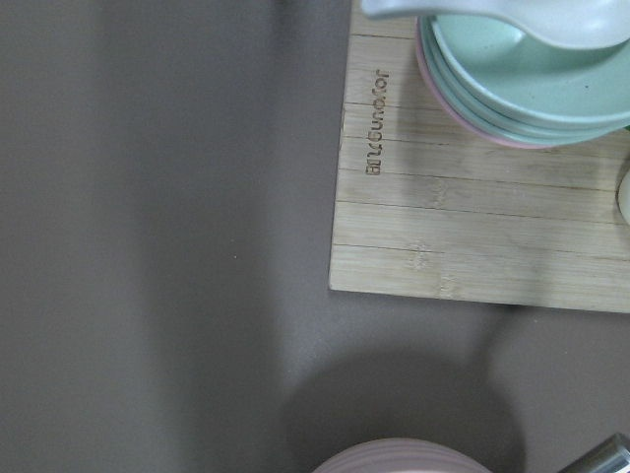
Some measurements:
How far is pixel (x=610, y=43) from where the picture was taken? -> 0.235 m or so.
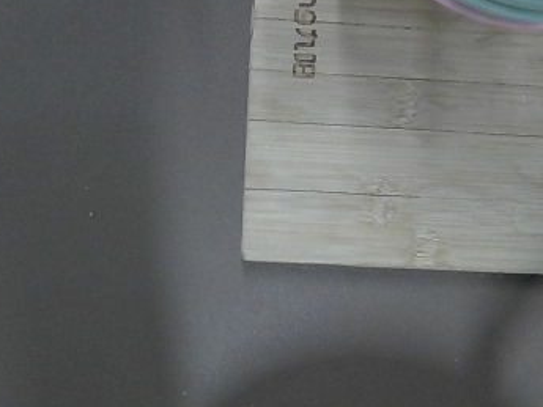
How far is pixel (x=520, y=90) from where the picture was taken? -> 0.322 m or so.
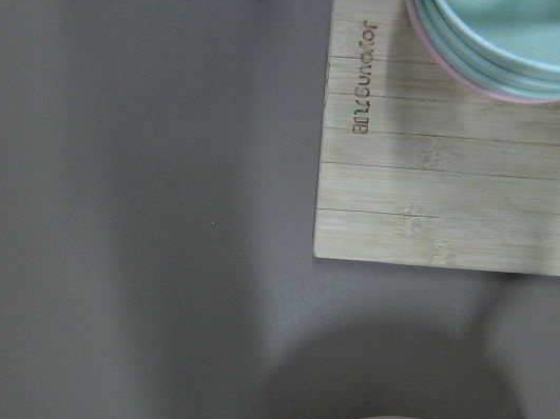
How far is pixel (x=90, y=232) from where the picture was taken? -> 0.347 m or so.
